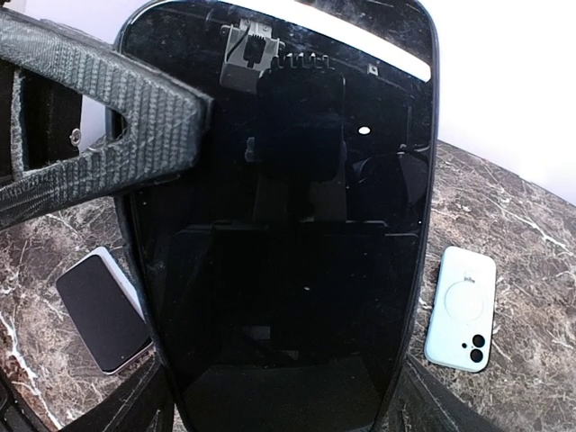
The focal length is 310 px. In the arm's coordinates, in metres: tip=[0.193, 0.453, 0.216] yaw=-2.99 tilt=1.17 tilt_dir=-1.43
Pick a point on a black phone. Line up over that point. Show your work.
Black phone: at (112, 330)
Spot straight below the gripper: (280, 373)
Gap right in the image ≈ -0.168 m
Gap up in the image ≈ 0.070 m
Image right, in the arm's axes = (cos(yaw), sin(yaw)) = (cos(-2.99), sin(-2.99)) = (-0.989, -0.151)
Image up, in the arm's axes = (-sin(yaw), cos(yaw)) = (0.151, -0.989)
Move = gap right × image right + gap up × image up = -0.168 × (-0.989, -0.151) + 0.070 × (0.151, -0.989) = (0.177, -0.044) m
Target = tip + move = (0.193, 0.453) + (0.177, -0.044) = (0.370, 0.409) m
Distance to move = √(0.177² + (-0.044)²) = 0.182 m
Lined up before the move (within 0.02 m)? 0.182 ≥ 0.02, so no
